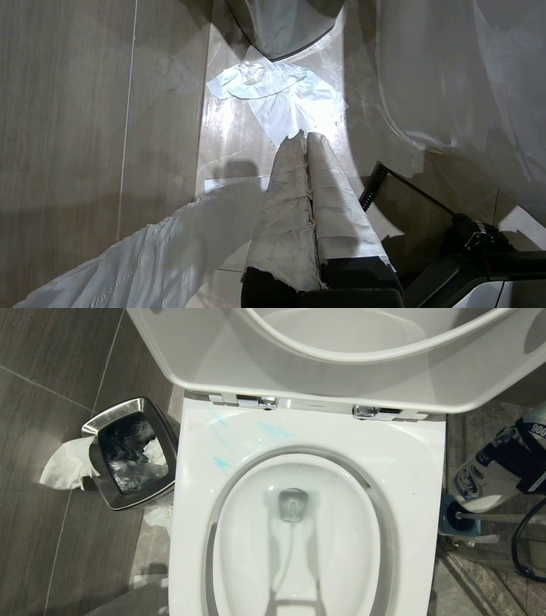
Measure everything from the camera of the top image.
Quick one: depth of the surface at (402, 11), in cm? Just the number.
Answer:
47.7
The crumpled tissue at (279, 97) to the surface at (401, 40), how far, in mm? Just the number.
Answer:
230
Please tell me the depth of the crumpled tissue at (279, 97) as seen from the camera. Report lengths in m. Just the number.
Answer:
0.574
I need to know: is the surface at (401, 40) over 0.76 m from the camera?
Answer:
no
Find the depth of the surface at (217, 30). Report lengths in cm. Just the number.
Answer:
57.9
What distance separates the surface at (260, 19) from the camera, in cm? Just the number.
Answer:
42.5
